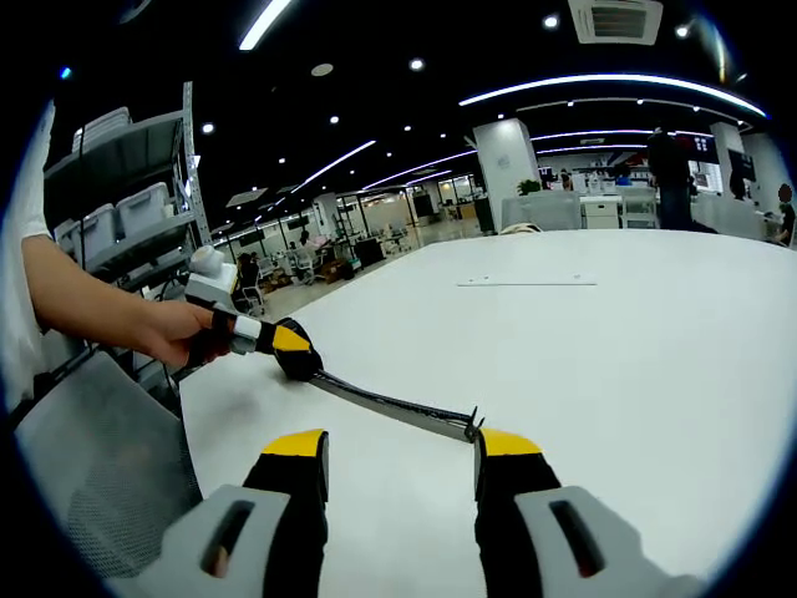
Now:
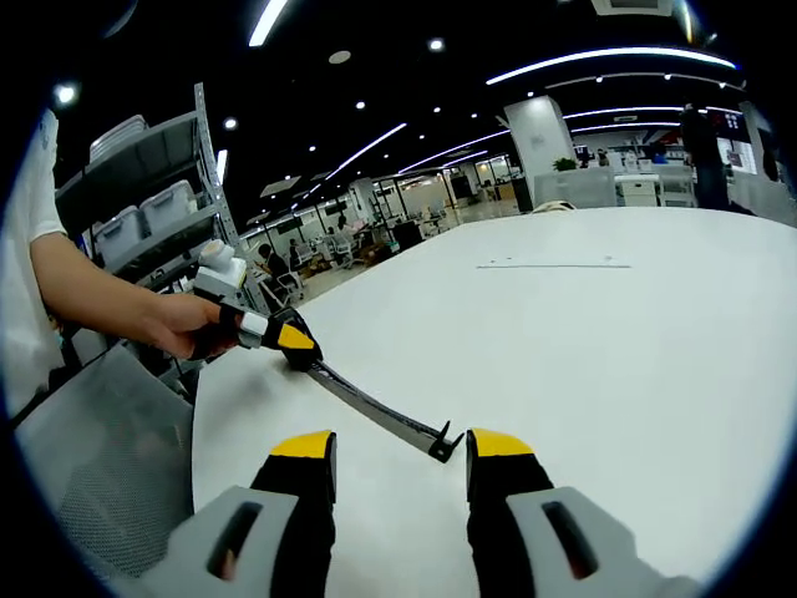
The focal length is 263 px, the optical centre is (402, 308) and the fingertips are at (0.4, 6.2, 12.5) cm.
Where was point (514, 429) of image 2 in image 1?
[519, 429]
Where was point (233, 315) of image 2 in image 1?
[225, 321]
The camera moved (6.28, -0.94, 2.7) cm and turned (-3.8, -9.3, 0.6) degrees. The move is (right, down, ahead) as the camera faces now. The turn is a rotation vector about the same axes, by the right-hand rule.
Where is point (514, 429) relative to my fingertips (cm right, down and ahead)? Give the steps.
In image 1: (519, 429)
Lens distortion: too large to triangulate
Depth by eye: about 15.8 cm
Right of the camera: about 7.9 cm
Down from the camera: about 8.4 cm
Offset = (right, down, depth) - fingertips = (7.9, 8.4, 15.8) - (0.4, 6.2, 12.5) = (7.5, 2.2, 3.3) cm
Between the fingers? no
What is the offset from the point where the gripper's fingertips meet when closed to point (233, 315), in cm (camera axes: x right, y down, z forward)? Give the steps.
In image 1: (225, 321)
Lens distortion: too large to triangulate
Depth by eye: about 27.9 cm
Right of the camera: about -21.0 cm
Down from the camera: about 0.9 cm
Offset = (right, down, depth) - fingertips = (-21.0, 0.9, 27.9) - (0.4, 6.2, 12.5) = (-21.4, -5.3, 15.4) cm
Between the fingers? no
